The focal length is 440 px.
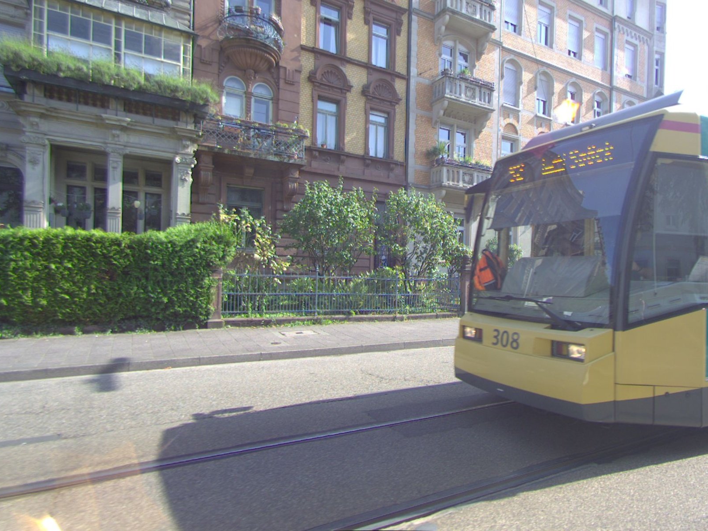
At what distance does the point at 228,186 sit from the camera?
653 inches

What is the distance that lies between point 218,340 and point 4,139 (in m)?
10.0

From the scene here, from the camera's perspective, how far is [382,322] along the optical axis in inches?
449

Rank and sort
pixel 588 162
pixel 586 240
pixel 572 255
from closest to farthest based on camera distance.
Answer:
pixel 588 162 < pixel 586 240 < pixel 572 255

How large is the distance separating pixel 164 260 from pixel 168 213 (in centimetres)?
591

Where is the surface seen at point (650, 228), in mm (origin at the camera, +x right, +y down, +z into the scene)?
(3583, -435, 5058)

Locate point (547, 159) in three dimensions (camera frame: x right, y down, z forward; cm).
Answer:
(236, -124, 517)

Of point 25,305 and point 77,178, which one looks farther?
point 77,178

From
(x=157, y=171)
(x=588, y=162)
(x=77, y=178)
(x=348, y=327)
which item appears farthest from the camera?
(x=157, y=171)

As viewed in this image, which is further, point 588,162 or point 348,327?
point 348,327

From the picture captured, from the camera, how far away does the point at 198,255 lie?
9.63 metres

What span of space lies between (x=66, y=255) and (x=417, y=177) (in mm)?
14201

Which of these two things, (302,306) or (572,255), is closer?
(572,255)

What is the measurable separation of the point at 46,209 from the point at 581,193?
14.2 metres

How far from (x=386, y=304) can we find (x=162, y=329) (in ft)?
21.3

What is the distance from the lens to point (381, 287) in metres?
12.6

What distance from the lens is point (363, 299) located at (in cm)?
1209

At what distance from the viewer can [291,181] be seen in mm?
16178

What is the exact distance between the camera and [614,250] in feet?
17.4

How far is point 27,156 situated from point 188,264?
231 inches

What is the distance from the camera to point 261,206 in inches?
652

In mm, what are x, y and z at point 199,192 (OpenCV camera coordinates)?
(-5272, -2400, 15379)

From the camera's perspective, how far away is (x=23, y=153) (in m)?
13.4
